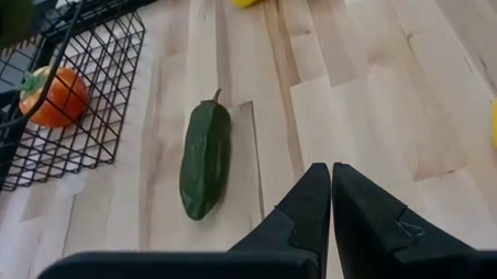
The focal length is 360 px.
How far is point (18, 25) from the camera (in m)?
0.296
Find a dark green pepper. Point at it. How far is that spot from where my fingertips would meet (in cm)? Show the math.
Where the fingertips would meet: at (330, 177), depth ≈ 11.0 cm
Dark green pepper: at (208, 140), depth ≈ 34.6 cm
Forward = object depth − fingertip depth = 34.6 − 11.0 = 23.6 cm
Right of the fingertips ≈ -9.7 cm
Down from the fingertips ≈ 0.5 cm
Distance = √(forward² + right² + down²) = √(23.6² + (-9.7)² + 0.5²) = 25.5 cm
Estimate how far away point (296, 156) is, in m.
0.339
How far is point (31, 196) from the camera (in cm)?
43.4
